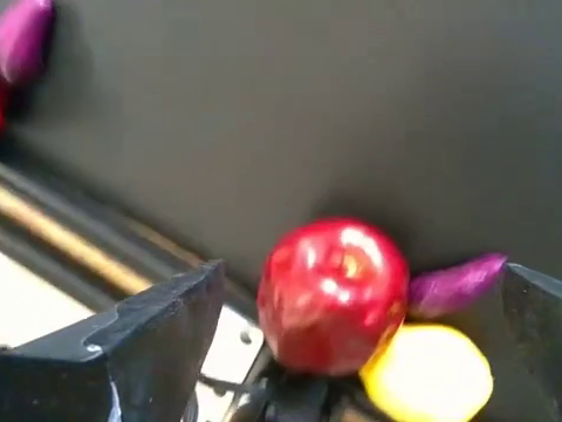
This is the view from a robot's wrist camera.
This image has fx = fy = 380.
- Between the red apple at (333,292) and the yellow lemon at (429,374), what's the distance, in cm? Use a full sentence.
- The straight-line distance between the red apple at (333,292) and the yellow lemon at (429,374) is 8.5 centimeters.
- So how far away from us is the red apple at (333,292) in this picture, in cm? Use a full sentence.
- The camera sees the red apple at (333,292) at a depth of 19.3 centimeters.
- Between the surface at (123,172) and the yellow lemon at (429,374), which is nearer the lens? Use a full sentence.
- Comparing the yellow lemon at (429,374) and the surface at (123,172), the smaller distance from the camera belongs to the yellow lemon at (429,374).
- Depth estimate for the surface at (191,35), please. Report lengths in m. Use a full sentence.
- Seen from the camera, the surface at (191,35) lies at a depth of 0.236 meters.
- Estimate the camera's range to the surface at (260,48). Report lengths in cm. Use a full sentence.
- The camera is separated from the surface at (260,48) by 22.4 centimeters.
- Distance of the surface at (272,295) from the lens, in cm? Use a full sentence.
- In this image, the depth of the surface at (272,295) is roughly 21.0 centimeters.
